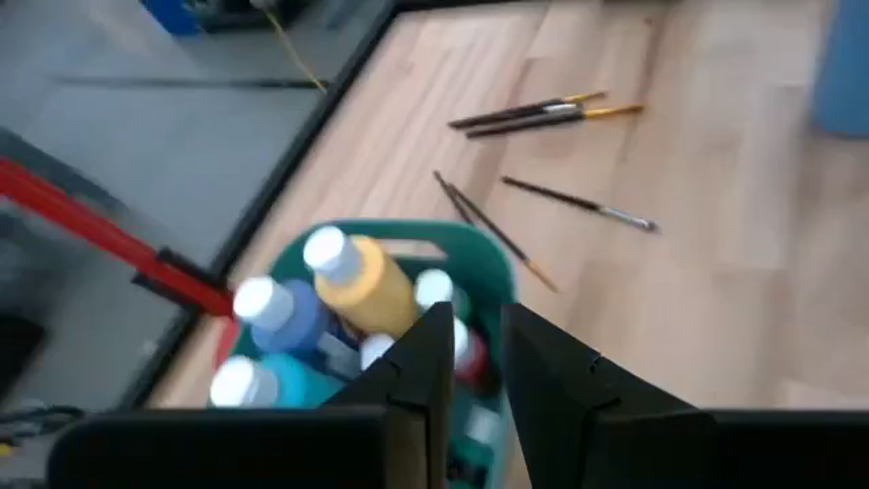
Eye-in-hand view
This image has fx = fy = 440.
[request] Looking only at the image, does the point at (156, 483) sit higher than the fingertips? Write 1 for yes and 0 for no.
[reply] 0
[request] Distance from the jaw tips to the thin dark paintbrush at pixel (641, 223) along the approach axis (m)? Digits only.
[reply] 0.259
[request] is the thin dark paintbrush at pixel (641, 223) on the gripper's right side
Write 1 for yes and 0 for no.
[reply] 1
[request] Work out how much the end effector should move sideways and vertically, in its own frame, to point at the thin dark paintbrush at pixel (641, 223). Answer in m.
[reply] right 0.161, then down 0.051
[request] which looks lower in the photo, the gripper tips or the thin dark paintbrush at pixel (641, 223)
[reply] the gripper tips
